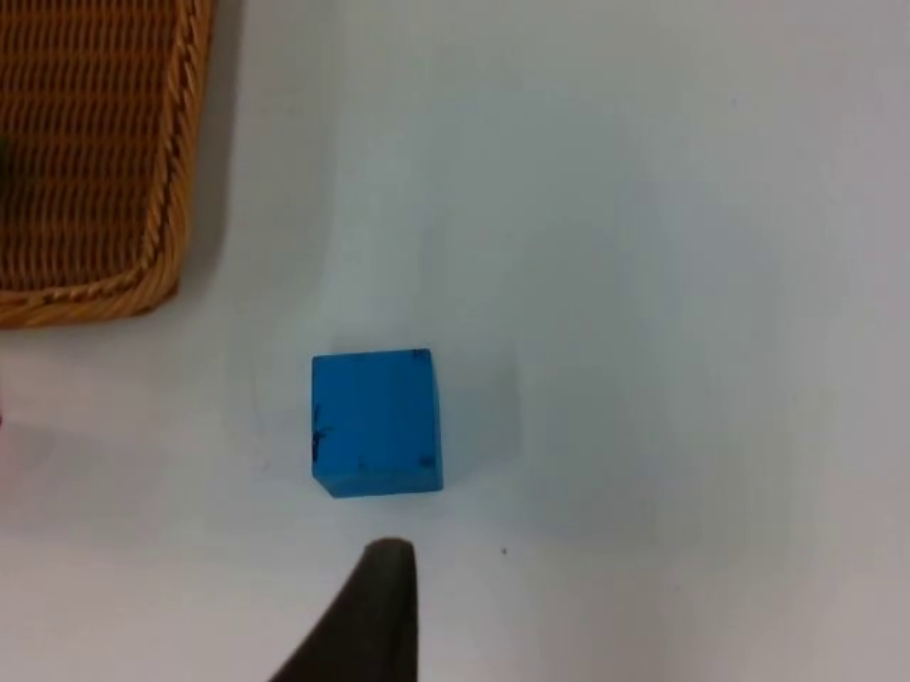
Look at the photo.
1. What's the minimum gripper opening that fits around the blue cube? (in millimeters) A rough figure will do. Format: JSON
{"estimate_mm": 50}
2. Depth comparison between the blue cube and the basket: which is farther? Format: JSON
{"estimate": "basket"}
